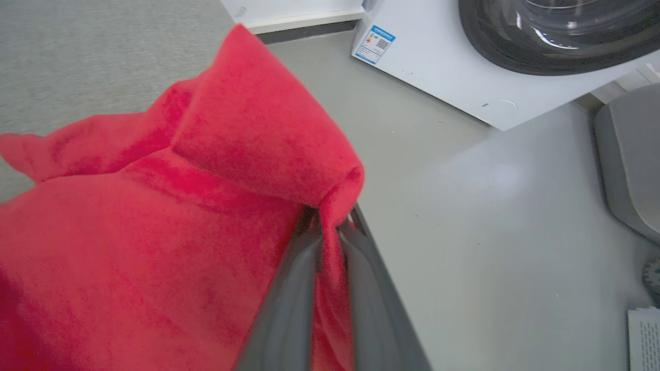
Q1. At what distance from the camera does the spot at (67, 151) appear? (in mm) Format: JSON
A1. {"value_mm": 148}

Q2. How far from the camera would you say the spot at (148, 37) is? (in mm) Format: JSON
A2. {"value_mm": 202}

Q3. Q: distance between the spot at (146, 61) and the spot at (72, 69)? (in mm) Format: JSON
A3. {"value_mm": 48}

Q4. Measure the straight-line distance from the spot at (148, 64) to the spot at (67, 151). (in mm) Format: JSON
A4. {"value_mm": 89}

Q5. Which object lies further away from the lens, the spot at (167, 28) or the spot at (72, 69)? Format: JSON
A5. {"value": "spot at (167, 28)"}

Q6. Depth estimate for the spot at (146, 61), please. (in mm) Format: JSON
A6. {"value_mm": 194}

